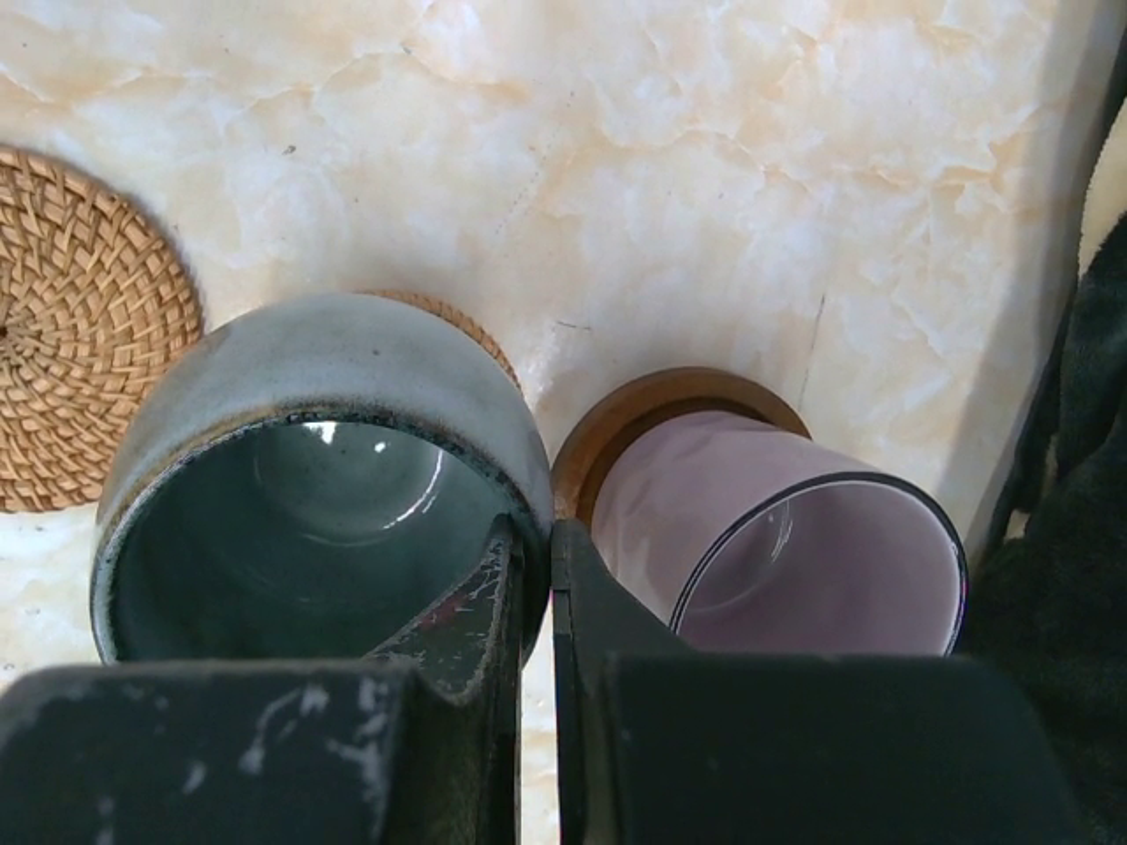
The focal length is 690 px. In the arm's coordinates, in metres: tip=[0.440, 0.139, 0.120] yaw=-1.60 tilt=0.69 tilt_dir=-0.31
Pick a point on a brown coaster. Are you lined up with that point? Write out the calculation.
Brown coaster: pixel (666, 395)
Going straight down, the gripper lands at: (486, 427)
Gap right in the picture ≈ 0.063 m
Gap up in the picture ≈ 0.012 m
Picture right, in the arm's axes = (cos(yaw), sin(yaw)) = (cos(-1.60), sin(-1.60)) = (-0.029, -1.000)
Picture up, in the arm's axes = (-sin(yaw), cos(yaw)) = (1.000, -0.029)
Move = gap right · picture right + gap up · picture up = 0.063 · (-0.029, -1.000) + 0.012 · (1.000, -0.029) = (0.010, -0.063) m
Target = tip + move = (0.440, 0.139) + (0.010, -0.063) = (0.450, 0.076) m
Length of the move = √(0.010² + (-0.063)²) = 0.064 m
Lined up (within 0.02 m)? 0.064 ≥ 0.02, so no
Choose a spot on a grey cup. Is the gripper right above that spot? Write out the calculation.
Grey cup: pixel (310, 479)
Going straight down, the gripper lands at: (486, 427)
Gap right in the picture ≈ -0.054 m
Gap up in the picture ≈ -0.004 m
Picture right, in the arm's axes = (cos(yaw), sin(yaw)) = (cos(-1.60), sin(-1.60)) = (-0.029, -1.000)
Picture up, in the arm's axes = (-sin(yaw), cos(yaw)) = (1.000, -0.029)
Move = gap right · picture right + gap up · picture up = -0.054 · (-0.029, -1.000) + (-0.004) · (1.000, -0.029) = (-0.002, 0.054) m
Target = tip + move = (0.440, 0.139) + (-0.002, 0.054) = (0.438, 0.193) m
Length of the move = √((-0.002)² + 0.054²) = 0.054 m
Lined up (within 0.02 m)? 0.054 ≥ 0.02, so no
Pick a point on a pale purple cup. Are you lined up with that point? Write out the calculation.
Pale purple cup: pixel (765, 544)
Going straight down, the gripper lands at: (486, 427)
Gap right in the picture ≈ 0.104 m
Gap up in the picture ≈ -0.047 m
Picture right, in the arm's axes = (cos(yaw), sin(yaw)) = (cos(-1.60), sin(-1.60)) = (-0.029, -1.000)
Picture up, in the arm's axes = (-sin(yaw), cos(yaw)) = (1.000, -0.029)
Move = gap right · picture right + gap up · picture up = 0.104 · (-0.029, -1.000) + (-0.047) · (1.000, -0.029) = (-0.050, -0.103) m
Target = tip + move = (0.440, 0.139) + (-0.050, -0.103) = (0.390, 0.036) m
Length of the move = √((-0.050)² + (-0.103)²) = 0.114 m
Lined up (within 0.02 m)? 0.114 ≥ 0.02, so no
